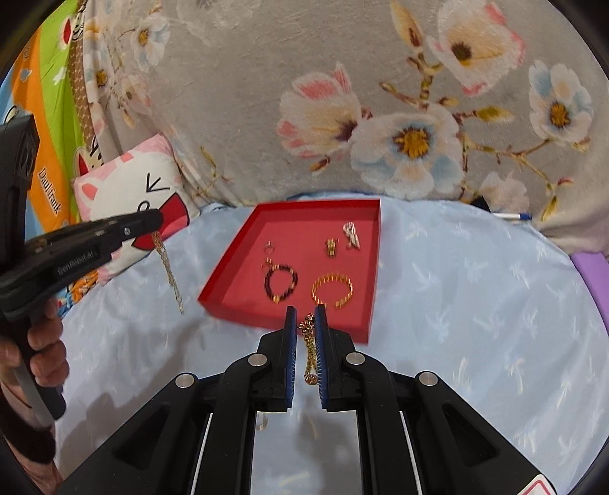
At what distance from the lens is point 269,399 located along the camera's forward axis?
0.065 m

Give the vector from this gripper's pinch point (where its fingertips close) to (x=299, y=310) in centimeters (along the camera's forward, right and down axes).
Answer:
(19.7, -1.1, 4.1)

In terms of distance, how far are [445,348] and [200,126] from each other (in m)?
0.645

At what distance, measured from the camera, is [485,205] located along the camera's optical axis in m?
0.372

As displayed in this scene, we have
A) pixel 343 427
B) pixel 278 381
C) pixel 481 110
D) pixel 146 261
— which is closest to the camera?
pixel 278 381

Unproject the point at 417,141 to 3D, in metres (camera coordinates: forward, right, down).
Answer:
(0.349, 0.198, -0.204)

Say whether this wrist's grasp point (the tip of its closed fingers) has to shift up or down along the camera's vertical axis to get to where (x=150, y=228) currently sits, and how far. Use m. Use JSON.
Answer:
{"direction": "up", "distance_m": 0.058}

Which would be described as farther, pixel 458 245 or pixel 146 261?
pixel 146 261

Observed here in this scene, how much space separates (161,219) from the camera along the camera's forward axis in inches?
6.58

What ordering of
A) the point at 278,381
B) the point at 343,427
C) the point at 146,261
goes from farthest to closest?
the point at 146,261, the point at 343,427, the point at 278,381

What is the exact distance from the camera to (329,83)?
32.0 centimetres

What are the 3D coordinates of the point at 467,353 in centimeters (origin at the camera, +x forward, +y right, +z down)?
(21.7, 19.4, 11.8)

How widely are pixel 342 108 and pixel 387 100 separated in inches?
3.26

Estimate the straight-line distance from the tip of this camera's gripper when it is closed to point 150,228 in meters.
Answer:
0.138

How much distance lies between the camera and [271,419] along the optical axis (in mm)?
213

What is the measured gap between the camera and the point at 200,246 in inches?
19.84

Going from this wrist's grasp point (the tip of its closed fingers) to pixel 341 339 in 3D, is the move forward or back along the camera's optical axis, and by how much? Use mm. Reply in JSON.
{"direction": "back", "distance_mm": 36}

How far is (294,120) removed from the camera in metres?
0.402

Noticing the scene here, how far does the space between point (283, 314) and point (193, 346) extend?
0.487ft

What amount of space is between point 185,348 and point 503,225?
0.573 m

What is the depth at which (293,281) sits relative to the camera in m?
0.360

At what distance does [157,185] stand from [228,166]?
211 millimetres

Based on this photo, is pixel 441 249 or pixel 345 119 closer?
pixel 441 249

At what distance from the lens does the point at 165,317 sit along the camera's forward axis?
14.19 inches

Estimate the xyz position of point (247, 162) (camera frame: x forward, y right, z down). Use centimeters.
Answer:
(52.1, -14.0, -22.2)

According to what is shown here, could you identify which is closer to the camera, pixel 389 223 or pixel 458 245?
pixel 458 245

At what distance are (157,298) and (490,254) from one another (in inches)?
24.13
